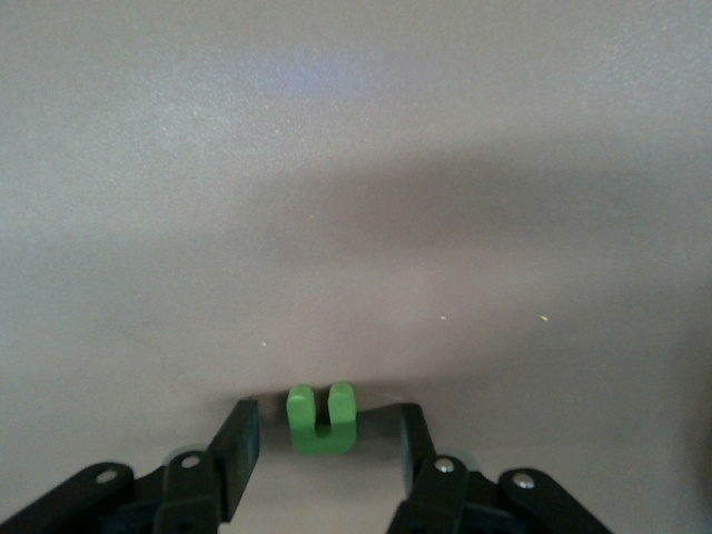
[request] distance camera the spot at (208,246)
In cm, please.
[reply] Depth: 14.3 cm.
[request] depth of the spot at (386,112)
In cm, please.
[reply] The camera is 13.1 cm from the spot at (386,112).
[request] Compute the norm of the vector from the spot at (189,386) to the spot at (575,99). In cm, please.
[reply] Somewhere around 15.9 cm.
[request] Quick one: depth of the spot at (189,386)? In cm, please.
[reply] About 15.5 cm from the camera.
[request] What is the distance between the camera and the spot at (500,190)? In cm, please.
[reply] I'd say 13.4 cm.
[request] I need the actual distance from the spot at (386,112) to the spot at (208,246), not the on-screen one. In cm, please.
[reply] Best guess: 7.2 cm.
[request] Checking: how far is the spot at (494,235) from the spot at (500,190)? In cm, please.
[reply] It's about 1.4 cm.
